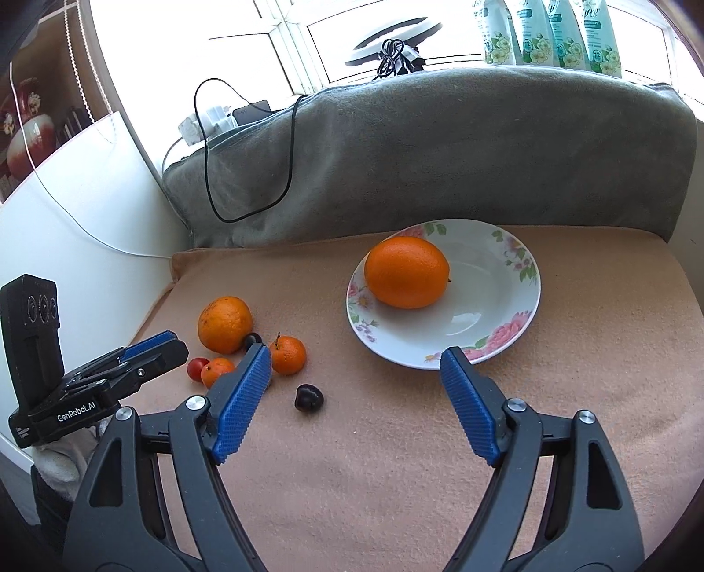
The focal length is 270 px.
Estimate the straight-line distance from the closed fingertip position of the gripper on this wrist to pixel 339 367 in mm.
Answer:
117

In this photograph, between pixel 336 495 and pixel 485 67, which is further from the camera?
pixel 485 67

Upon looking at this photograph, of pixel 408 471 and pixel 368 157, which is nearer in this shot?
pixel 408 471

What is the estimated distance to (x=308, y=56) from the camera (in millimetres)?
775

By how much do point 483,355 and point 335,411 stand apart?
125 millimetres

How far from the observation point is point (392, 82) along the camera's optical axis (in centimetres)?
20.9

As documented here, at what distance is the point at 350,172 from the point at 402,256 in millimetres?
113

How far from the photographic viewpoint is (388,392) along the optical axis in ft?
0.67

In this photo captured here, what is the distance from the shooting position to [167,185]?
403 millimetres

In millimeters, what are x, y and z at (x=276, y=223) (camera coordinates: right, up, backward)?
(-108, 75, -364)

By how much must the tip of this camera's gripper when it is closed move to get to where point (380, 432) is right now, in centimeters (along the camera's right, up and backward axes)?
(1.9, -8.0, -5.1)

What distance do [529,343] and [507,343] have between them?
4.4 cm

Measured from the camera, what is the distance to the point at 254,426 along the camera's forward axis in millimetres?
212

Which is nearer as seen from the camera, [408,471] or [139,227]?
[408,471]

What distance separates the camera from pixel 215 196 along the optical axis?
1.230 ft

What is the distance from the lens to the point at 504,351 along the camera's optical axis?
0.19 m

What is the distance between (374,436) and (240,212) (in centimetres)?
35.3

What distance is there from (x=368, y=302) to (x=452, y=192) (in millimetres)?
145

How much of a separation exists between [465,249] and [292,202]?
0.22 m

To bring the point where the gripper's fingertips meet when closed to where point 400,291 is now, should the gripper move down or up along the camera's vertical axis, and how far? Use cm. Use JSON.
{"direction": "up", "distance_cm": 2.5}

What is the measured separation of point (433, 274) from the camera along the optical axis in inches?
8.52

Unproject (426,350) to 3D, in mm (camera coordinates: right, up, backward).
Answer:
(57, -57, -203)

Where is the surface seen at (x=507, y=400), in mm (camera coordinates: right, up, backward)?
(50, -40, -70)

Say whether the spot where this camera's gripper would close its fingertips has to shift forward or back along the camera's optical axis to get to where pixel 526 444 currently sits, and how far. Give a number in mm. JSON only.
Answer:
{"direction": "back", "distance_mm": 78}

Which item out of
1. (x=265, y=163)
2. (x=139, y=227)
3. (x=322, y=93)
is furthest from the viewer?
(x=139, y=227)

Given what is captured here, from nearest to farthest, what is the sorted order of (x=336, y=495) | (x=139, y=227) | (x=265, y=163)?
(x=336, y=495), (x=265, y=163), (x=139, y=227)

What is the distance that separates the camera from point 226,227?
44.5 cm
